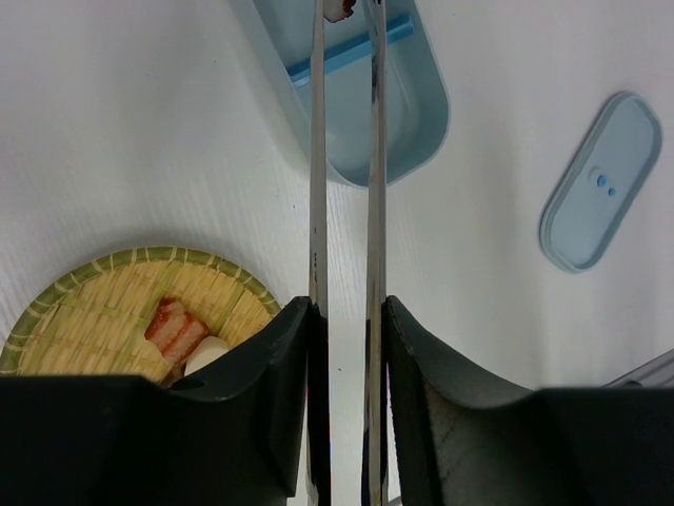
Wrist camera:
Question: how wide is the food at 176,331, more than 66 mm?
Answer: Nope.

